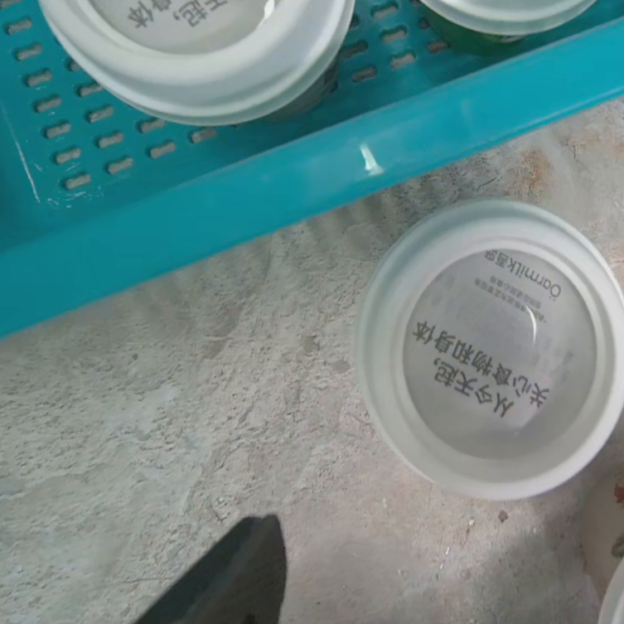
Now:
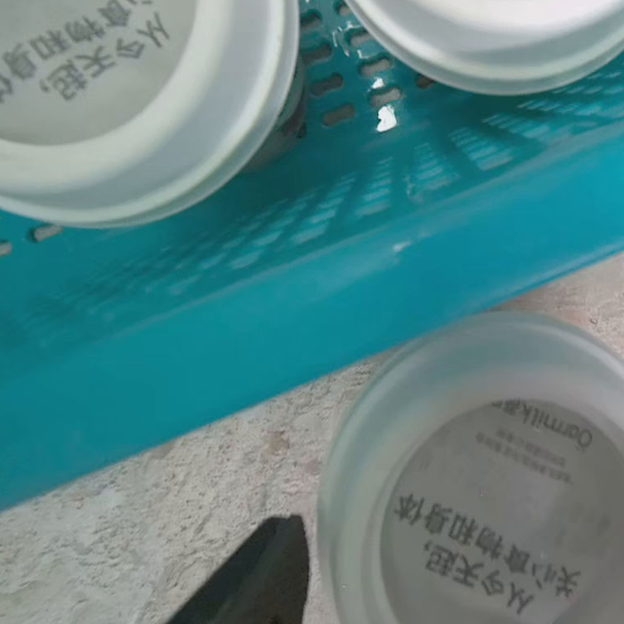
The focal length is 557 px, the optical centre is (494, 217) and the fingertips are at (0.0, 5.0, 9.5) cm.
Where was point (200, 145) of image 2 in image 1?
[289, 60]
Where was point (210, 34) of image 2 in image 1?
out of view
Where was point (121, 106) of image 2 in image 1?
[231, 31]
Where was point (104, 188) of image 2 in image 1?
[225, 86]
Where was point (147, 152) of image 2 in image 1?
[252, 62]
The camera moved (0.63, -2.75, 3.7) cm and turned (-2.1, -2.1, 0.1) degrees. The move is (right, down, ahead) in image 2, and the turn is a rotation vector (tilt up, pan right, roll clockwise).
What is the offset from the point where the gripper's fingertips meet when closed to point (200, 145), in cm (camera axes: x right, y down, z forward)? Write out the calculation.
Match in image 1: (289, 60)
Lens distortion: small
Corrected for the turn = (289, 60) rotated by (2.1, 2.1, -0.1) degrees = (309, 40)
Shift in x = 309 - 200 = 109 px
Pixels from centre = 309 - 494 = -185 px
Depth = (focal length * move right - pixels from centre * move ahead) / shift = (557 * 0.63 - (-185) * 3.7) / 109 = (350.91 - (-684.5)) / 109 = 1035.41 / 109 = 9.5 cm
Right of the camera = (x - centre x) * depth / focal length = (200 - 494) * 9.5 / 557 = -5.0 cm
Down from the camera = (y - centre y) * depth / focal length = (145 - 217) * 9.5 / 557 = -1.2 cm
From the fingertips = (right, down, depth) - fingertips = (-5.0, -1.2, 9.5) - (0.0, 5.0, 9.5) = (-5.0, -6.2, 0.0) cm
Would closing now pinch that exact spot? no
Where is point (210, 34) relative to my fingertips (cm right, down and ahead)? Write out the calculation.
Match in image 1: out of view, so can't triangulate
Depth by eye: about 8.6 cm
Right of the camera = (x - centre x) * depth / focal length = (210 - 494) * 8.6 / 557 = -4.4 cm
Down from the camera = (y - centre y) * depth / focal length = (34 - 217) * 8.6 / 557 = -2.8 cm
From the fingertips = (right, down, depth) - fingertips = (-4.4, -2.8, 8.6) - (0.0, 5.0, 9.5) = (-4.4, -7.8, -0.9) cm
Would closing now pinch that exact spot? no
